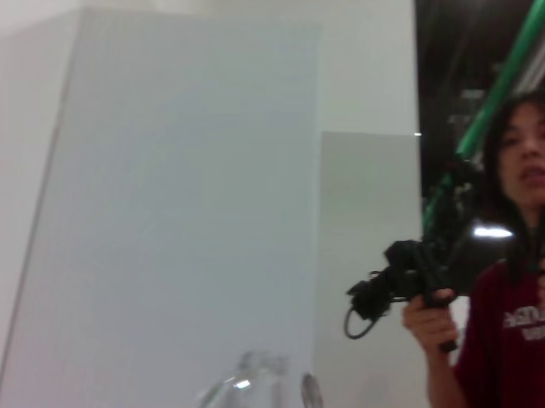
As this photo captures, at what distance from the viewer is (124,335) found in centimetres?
79.3

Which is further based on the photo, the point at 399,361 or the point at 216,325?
the point at 399,361

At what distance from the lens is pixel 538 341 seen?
1.09m

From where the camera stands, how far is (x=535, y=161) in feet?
3.69

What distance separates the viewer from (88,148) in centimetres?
89.2

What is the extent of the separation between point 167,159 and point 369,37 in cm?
141.1

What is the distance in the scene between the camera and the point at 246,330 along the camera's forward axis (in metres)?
0.80

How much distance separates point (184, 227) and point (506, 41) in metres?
3.81

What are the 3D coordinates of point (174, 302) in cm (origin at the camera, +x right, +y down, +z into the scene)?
(-13.0, 13.0, 80.9)

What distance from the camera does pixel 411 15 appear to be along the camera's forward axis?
214.6 cm

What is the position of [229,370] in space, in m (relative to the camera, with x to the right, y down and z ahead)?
(-0.054, 0.210, 0.780)

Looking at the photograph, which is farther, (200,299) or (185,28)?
(185,28)

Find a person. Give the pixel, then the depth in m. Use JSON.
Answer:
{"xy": [523, 294], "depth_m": 1.133}

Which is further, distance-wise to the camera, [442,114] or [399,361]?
[442,114]

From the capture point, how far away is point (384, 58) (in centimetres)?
207.5

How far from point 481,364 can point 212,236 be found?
63.7 centimetres

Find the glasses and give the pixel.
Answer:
(245, 395)

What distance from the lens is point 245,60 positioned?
94.9 centimetres

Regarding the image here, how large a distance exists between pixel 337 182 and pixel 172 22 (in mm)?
1025
